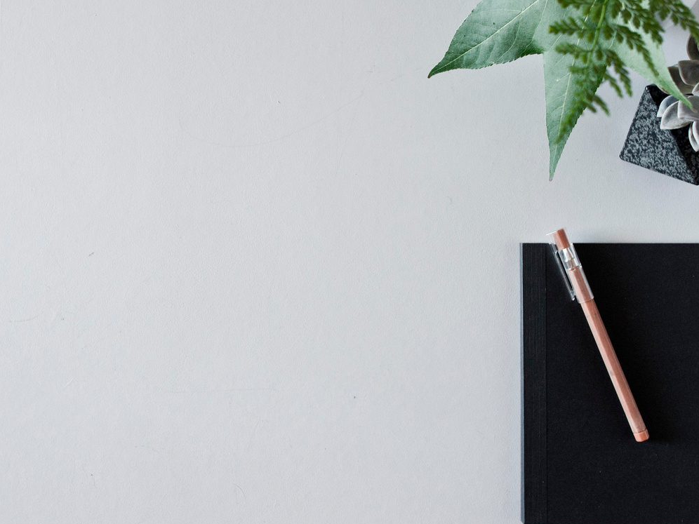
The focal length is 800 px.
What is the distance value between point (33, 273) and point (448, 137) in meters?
0.39

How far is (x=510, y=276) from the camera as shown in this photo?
0.70m

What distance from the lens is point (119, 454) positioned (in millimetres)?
714

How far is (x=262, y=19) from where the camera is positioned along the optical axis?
699 mm

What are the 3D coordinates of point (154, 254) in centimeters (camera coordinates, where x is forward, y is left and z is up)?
(71, 17, 1)

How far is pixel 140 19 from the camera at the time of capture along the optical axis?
70 centimetres

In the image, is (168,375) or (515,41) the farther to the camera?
(168,375)

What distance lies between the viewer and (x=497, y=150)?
2.30 ft

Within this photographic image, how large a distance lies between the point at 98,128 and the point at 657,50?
18.3 inches

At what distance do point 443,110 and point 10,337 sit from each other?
0.44 meters

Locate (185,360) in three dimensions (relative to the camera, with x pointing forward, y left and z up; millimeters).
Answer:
(710, 145, -87)

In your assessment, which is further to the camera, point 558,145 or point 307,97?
point 307,97

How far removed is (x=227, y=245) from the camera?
2.32 ft

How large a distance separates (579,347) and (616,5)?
0.31 m

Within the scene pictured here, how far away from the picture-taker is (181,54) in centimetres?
70

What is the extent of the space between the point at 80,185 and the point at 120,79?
10 cm

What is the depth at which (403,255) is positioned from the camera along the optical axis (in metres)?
0.70

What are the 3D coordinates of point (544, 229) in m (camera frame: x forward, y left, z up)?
(0.70, -0.17, 0.03)

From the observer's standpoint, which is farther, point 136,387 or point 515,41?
point 136,387

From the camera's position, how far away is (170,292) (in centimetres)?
71

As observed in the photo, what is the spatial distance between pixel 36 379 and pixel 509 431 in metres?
0.42
